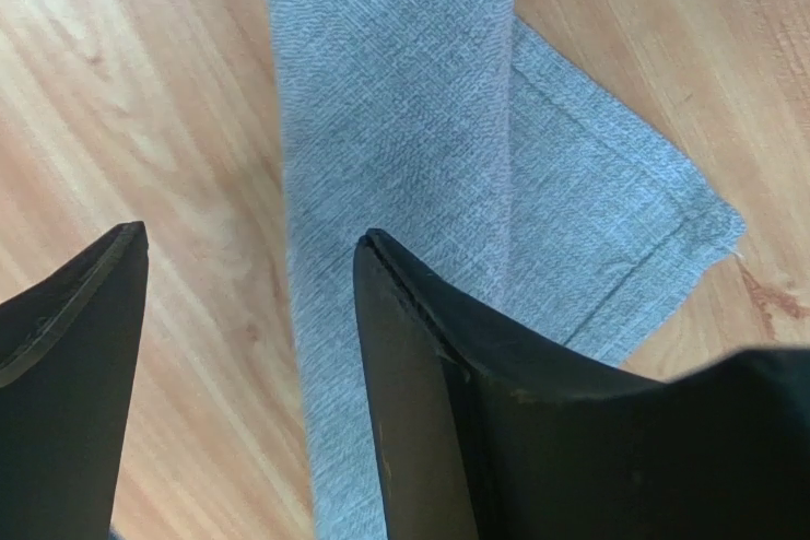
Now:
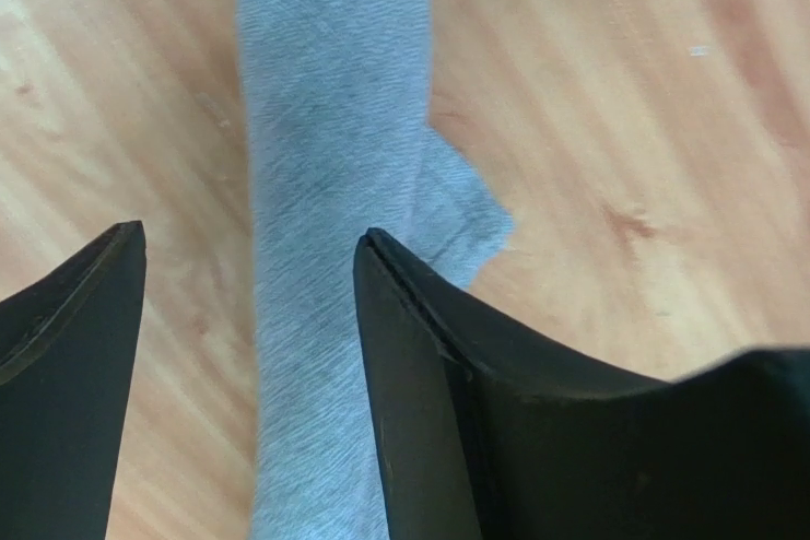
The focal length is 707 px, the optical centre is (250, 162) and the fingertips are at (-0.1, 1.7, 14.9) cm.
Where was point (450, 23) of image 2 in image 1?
[579, 34]
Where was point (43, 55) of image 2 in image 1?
[117, 26]
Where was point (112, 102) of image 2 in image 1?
[183, 83]
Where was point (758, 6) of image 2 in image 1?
out of view
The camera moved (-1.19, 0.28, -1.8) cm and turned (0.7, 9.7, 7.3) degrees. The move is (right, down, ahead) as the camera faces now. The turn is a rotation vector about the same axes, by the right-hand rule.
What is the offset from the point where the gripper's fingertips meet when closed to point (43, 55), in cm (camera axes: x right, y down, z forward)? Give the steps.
Match in image 1: (117, 26)
Lens distortion: small
Without the rotation = (117, 26) rotated by (-0.7, -9.7, -7.3) degrees = (-28, 55)
Disparity in x = -28 - 43 = -71 px
Pixels from centre = -28 - 250 = -278 px
Depth = (focal length * move right - pixels from centre * move ahead) / disparity = (707 * (-1.19) - (-278) * (-1.8)) / (-71) = (-841.33 - 500.4) / (-71) = -1341.73 / (-71) = 18.9 cm
Right of the camera = (x - centre x) * depth / focal length = (43 - 250) * 18.9 / 707 = -5.5 cm
Down from the camera = (y - centre y) * depth / focal length = (55 - 162) * 18.9 / 707 = -2.9 cm
Offset = (right, down, depth) - fingertips = (-5.5, -2.9, 18.9) - (-0.1, 1.7, 14.9) = (-5.4, -4.6, 4.0) cm
Between the fingers? no
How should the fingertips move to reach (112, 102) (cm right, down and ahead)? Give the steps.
Match in image 1: (183, 83)
Lens distortion: small
Without the rotation = (183, 83) rotated by (-0.7, -9.7, -7.3) degrees = (50, 107)
Disparity in x = 50 - 112 = -62 px
Pixels from centre = 50 - 250 = -200 px
Depth = (focal length * move right - pixels from centre * move ahead) / disparity = (707 * (-1.19) - (-200) * (-1.8)) / (-62) = (-841.33 - 360) / (-62) = -1201.33 / (-62) = 19.4 cm
Right of the camera = (x - centre x) * depth / focal length = (112 - 250) * 19.4 / 707 = -3.8 cm
Down from the camera = (y - centre y) * depth / focal length = (102 - 162) * 19.4 / 707 = -1.6 cm
Offset = (right, down, depth) - fingertips = (-3.8, -1.6, 19.4) - (-0.1, 1.7, 14.9) = (-3.7, -3.3, 4.5) cm
Between the fingers? no
